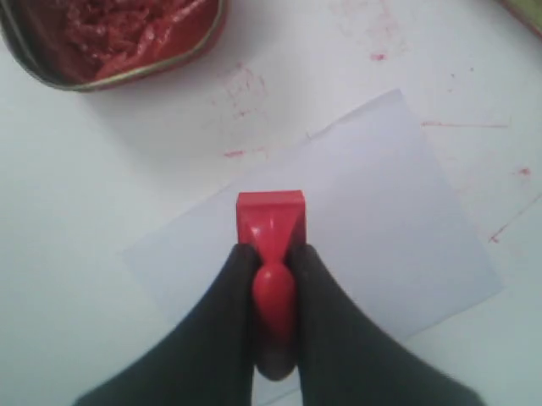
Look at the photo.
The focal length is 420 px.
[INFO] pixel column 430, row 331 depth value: 19.3 cm
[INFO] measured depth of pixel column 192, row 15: 15.8 cm
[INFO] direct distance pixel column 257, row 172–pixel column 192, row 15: 6.7 cm
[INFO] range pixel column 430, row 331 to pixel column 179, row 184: 13.2 cm
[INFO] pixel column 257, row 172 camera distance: 18.1 cm
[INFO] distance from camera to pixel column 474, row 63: 17.1 cm
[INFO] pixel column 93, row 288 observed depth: 19.4 cm
